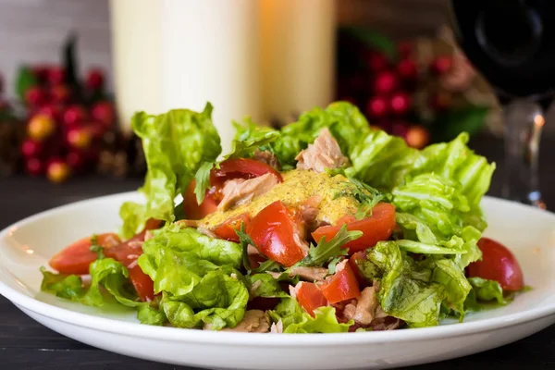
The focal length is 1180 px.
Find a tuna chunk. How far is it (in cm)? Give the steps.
Location: (245, 191)
Edge pixels: (217, 205), (275, 178)
Span in pixels = sqrt((275 - 217)^2 + (205 - 178)^2) = 64 px
Physical span ≈ 2.9 cm
Distance = focal length * physical span / span in pixels = 1180 * 2.9 / 64 = 53.5 cm
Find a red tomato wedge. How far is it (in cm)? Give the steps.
Location: (366, 226)
Edge pixels: (314, 240), (394, 220)
Span in pixels = sqrt((394 - 314)^2 + (240 - 220)^2) = 82 px
Physical span ≈ 3.5 cm
Distance = focal length * physical span / span in pixels = 1180 * 3.5 / 82 = 50.4 cm
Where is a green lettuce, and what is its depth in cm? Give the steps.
Location: (169, 161)
Edge pixels: (130, 236), (207, 104)
Span in pixels = sqrt((207 - 130)^2 + (236 - 104)^2) = 153 px
Physical span ≈ 7.4 cm
Distance = focal length * physical span / span in pixels = 1180 * 7.4 / 153 = 57.1 cm
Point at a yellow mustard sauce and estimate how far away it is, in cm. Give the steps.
Location: (296, 197)
Edge pixels: (200, 221), (344, 188)
Span in pixels = sqrt((344 - 200)^2 + (221 - 188)^2) = 148 px
Physical span ≈ 6.5 cm
Distance = focal length * physical span / span in pixels = 1180 * 6.5 / 148 = 51.8 cm
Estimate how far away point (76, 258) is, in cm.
56.3
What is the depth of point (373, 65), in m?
0.94
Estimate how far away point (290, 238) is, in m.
0.50
